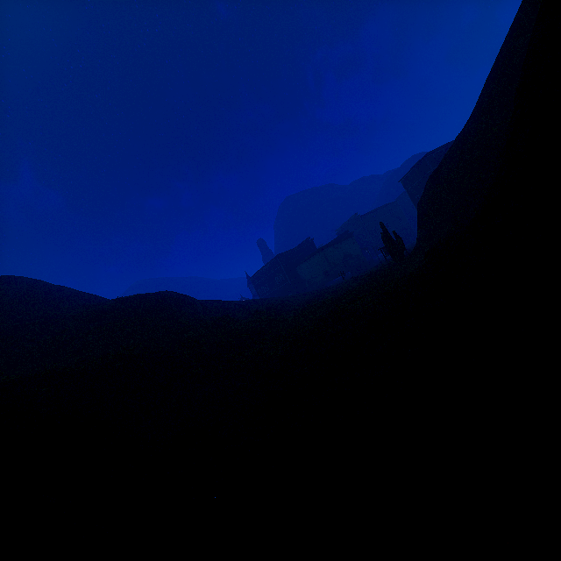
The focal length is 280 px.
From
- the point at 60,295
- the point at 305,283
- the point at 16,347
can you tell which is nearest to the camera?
the point at 16,347

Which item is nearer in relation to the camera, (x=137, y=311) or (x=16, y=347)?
(x=16, y=347)

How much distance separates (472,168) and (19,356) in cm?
3189

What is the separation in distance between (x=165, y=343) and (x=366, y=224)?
6168 centimetres

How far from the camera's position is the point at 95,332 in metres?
22.3

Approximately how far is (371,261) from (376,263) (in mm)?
6441

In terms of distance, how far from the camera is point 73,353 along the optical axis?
1945 centimetres

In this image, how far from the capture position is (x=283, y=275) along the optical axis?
6359 cm

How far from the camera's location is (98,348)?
791 inches

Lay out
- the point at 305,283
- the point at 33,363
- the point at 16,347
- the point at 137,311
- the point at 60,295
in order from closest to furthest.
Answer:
the point at 33,363 < the point at 16,347 < the point at 137,311 < the point at 60,295 < the point at 305,283

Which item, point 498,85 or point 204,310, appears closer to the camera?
point 498,85

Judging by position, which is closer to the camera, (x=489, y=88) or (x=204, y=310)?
(x=489, y=88)

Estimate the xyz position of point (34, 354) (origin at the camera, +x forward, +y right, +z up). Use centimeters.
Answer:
(1992, -1746, -526)

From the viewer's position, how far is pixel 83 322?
2491cm

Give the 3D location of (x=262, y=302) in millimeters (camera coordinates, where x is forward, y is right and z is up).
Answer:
(45031, -2885, -3588)

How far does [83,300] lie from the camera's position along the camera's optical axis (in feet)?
118

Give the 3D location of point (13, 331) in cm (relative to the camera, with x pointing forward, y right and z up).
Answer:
(2273, -2163, -416)

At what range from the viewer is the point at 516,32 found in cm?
1456

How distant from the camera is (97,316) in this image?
25.9 meters

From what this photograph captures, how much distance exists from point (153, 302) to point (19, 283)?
2012 centimetres

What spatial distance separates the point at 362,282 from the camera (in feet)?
90.8

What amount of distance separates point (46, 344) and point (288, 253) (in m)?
49.3

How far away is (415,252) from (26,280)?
45.0 m
